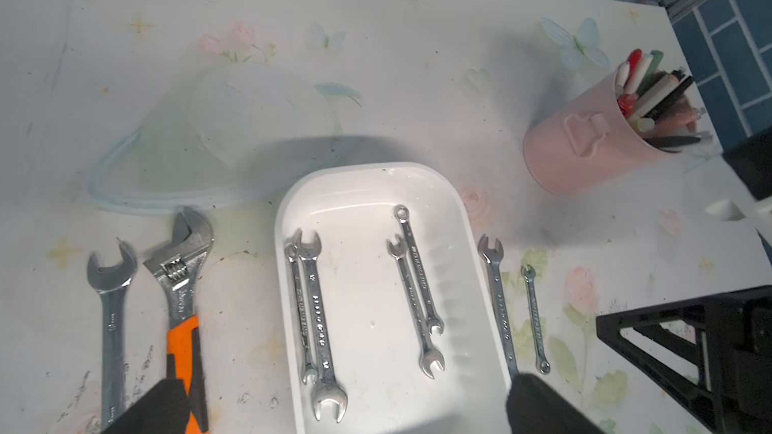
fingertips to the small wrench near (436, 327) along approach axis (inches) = 6.7
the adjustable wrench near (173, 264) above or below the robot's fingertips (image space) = above
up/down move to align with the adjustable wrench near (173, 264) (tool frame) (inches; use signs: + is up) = -3.6
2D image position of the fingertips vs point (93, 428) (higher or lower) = higher
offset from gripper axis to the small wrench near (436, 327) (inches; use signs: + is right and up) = [3.4, -6.7]
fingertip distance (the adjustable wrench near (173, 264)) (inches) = 9.2
